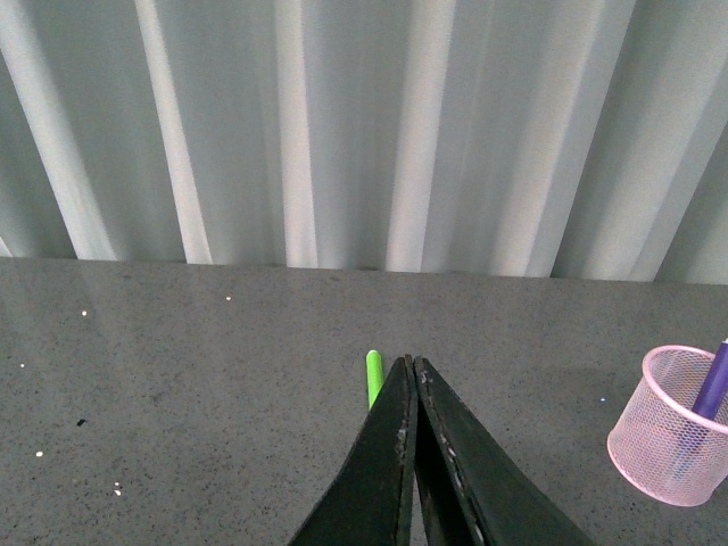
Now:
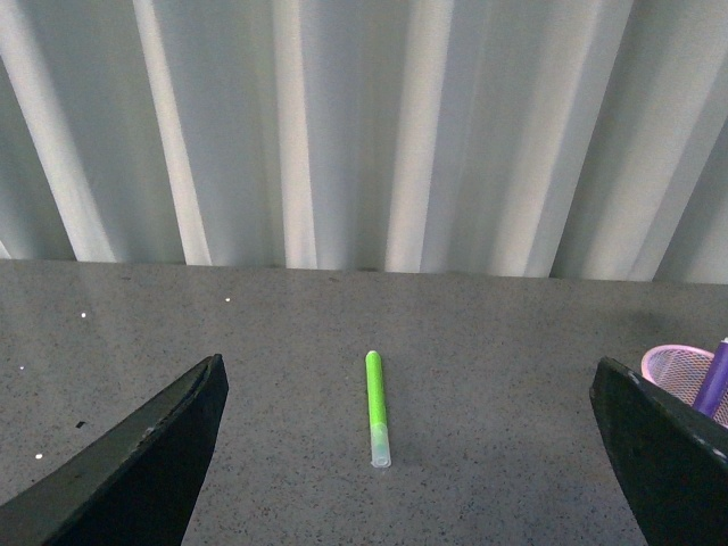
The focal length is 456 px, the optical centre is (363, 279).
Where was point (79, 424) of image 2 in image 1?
[79, 422]
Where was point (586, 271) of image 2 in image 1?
[587, 271]
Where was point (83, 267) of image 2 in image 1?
[84, 266]
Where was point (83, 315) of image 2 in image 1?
[84, 313]
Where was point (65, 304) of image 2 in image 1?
[66, 302]
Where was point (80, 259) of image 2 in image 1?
[80, 258]
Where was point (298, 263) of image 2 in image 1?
[299, 262]
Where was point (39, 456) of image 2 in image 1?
[39, 454]
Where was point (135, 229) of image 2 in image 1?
[136, 227]
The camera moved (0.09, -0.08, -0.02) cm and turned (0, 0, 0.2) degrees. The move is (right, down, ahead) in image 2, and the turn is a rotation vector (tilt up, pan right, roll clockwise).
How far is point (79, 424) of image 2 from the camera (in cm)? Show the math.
In image 1: (79, 422)
Lens distortion: small
With the camera's turn undone = (79, 422) rotated by (0, 0, -0.2) degrees = (80, 423)
Parallax in x = 80 − 79 = 1 px, too small to triangulate
Depth by eye ≈ 41.2 cm
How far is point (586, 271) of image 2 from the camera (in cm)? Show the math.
In image 1: (587, 271)
Lens distortion: small
With the camera's turn undone = (587, 271) rotated by (0, 0, -0.2) degrees = (587, 270)
Parallax in x = 587 − 586 = 1 px, too small to triangulate
Depth by eye ≈ 69.0 cm
